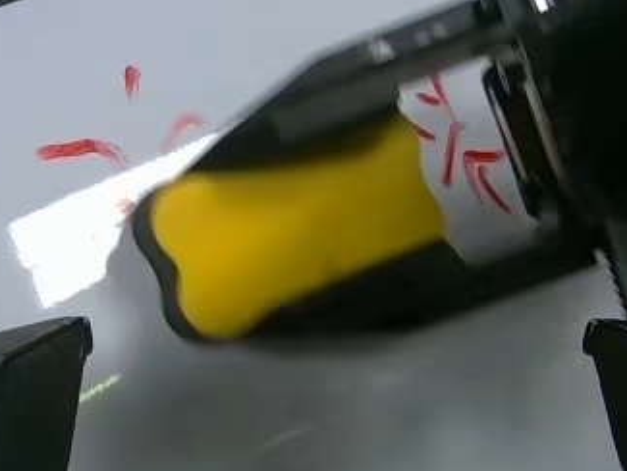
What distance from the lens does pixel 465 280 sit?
15.2 centimetres

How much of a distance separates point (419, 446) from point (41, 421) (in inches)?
4.39

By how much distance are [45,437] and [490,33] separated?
0.105 m

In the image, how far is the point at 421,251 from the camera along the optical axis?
0.493 ft

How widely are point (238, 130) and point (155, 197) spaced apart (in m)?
0.022

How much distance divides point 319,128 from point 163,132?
0.043 m

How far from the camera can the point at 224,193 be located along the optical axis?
0.146 meters

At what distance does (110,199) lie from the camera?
0.161 meters

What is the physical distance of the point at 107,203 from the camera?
16.0 cm

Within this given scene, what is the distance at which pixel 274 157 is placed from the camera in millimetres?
146

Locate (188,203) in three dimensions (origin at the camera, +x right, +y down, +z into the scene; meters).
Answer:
(-0.024, -0.006, 0.145)

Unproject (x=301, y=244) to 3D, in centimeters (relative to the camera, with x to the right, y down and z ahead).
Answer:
(-0.2, 0.2, 14.5)

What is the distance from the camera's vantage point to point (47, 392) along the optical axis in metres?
0.084

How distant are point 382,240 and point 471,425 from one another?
6.0cm

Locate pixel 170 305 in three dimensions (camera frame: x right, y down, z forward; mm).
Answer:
(-29, 14, 152)

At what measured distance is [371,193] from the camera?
15.0cm

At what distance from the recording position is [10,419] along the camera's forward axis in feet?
0.237
